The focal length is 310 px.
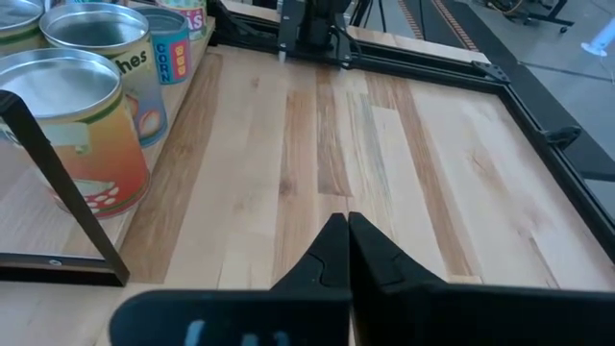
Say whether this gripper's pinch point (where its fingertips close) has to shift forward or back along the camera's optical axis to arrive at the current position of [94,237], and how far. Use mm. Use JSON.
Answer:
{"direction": "forward", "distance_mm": 80}

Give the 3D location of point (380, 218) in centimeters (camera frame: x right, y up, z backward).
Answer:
(7.7, -4.7, -34.3)

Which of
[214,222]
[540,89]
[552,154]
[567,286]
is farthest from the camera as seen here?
[540,89]

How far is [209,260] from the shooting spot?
0.901 ft

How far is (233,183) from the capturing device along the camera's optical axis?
1.100 feet

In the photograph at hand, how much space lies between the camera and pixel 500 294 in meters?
0.04

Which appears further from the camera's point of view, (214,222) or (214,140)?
(214,140)

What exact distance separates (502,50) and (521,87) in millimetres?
698

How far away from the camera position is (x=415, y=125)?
1.551 feet

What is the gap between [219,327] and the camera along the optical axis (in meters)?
0.04

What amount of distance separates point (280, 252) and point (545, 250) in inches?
12.21

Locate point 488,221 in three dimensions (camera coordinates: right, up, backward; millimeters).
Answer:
(215, -55, -372)

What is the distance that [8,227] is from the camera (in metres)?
0.21

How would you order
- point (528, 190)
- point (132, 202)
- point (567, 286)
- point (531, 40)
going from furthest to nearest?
1. point (531, 40)
2. point (528, 190)
3. point (567, 286)
4. point (132, 202)

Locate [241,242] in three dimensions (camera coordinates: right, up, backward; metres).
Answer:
(-0.064, -0.063, -0.292)

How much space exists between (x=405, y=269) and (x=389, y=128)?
1.344ft

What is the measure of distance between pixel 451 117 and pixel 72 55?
19.37 inches

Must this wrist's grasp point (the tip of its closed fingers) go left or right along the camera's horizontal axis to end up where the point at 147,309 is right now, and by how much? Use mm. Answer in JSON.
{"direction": "left", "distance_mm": 29}

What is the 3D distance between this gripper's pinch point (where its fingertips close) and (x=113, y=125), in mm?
162

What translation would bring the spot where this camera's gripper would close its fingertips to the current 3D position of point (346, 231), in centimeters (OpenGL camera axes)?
(0.0, 0.3, 2.1)

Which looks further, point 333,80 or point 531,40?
point 531,40

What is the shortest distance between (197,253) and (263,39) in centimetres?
37.9

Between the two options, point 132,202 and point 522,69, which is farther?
point 522,69

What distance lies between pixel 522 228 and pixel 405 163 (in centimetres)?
15.9

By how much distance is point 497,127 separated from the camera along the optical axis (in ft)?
1.70

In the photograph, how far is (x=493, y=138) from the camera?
49.1 cm

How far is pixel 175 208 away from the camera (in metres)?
0.30
